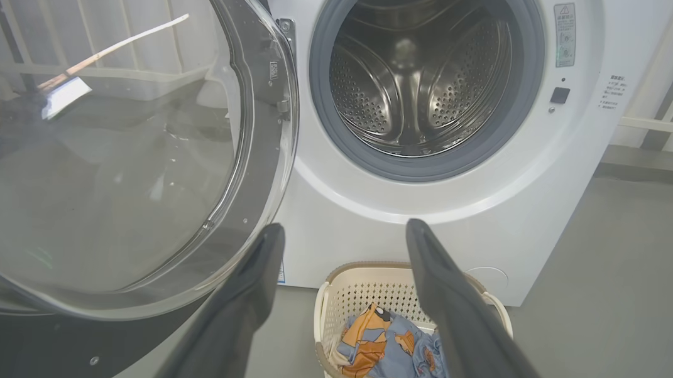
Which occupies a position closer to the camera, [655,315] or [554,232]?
[554,232]

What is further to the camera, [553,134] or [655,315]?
[655,315]

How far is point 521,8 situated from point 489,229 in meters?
0.339

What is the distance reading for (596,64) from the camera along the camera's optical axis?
0.375 metres

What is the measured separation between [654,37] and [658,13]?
29 millimetres

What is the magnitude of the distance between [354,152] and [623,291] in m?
0.734

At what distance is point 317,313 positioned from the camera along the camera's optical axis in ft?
1.490

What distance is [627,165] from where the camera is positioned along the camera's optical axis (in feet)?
3.852

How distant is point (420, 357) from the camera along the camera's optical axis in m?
0.508

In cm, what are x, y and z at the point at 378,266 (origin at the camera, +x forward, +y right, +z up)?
(56.9, 7.6, -14.1)

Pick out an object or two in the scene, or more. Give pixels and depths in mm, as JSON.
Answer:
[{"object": "washing machine", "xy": [517, 219], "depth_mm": 507}, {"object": "basket", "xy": [354, 289], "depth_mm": 579}]

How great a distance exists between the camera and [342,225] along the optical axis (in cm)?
54.9

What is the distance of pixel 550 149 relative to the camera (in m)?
0.448

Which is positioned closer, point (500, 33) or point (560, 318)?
point (500, 33)

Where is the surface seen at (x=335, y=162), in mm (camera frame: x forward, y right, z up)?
(502, -2, 41)

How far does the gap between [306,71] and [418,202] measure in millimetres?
279

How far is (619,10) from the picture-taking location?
0.336m

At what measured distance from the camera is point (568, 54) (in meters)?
0.381
